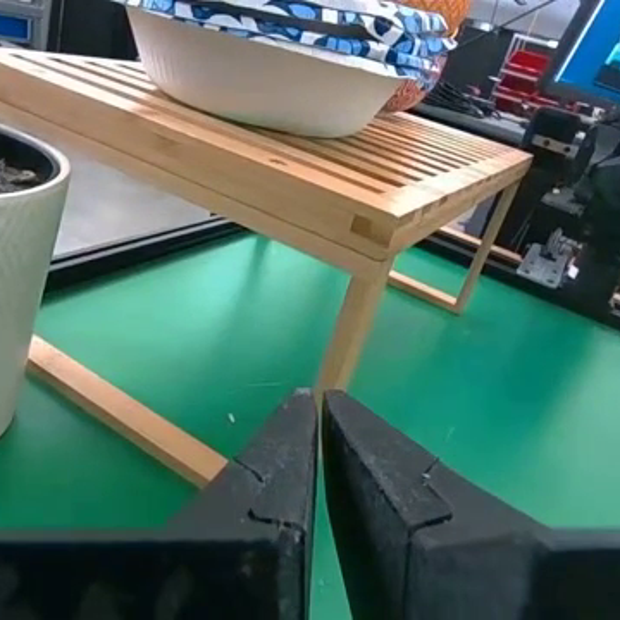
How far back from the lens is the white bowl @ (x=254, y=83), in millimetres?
Looks like 241 millimetres.
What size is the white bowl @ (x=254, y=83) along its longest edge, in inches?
It's 4.6 inches long.
